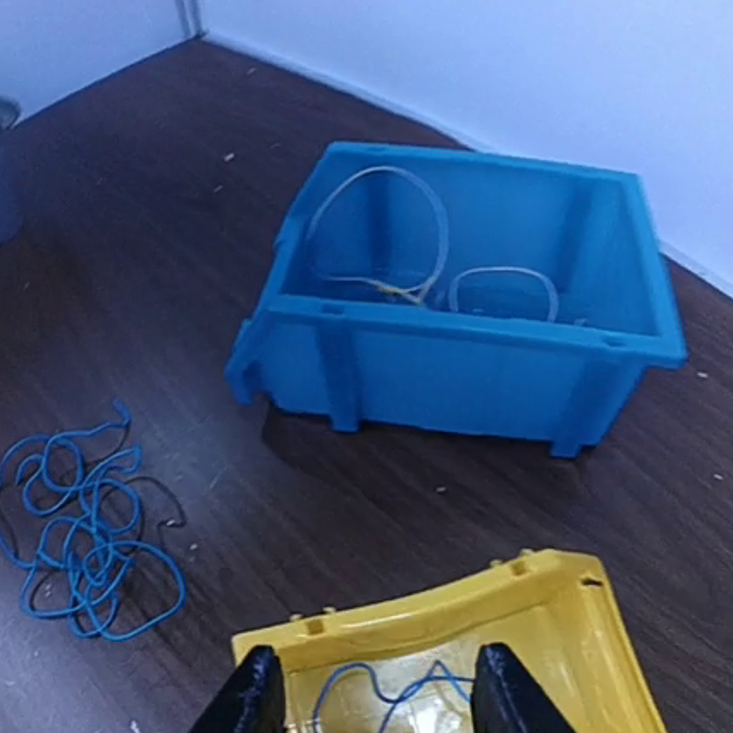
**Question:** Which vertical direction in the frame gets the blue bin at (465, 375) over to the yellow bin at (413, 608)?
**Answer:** down

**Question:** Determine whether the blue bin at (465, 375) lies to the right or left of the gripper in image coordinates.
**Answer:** right

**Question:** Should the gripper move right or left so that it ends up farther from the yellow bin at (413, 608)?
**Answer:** left

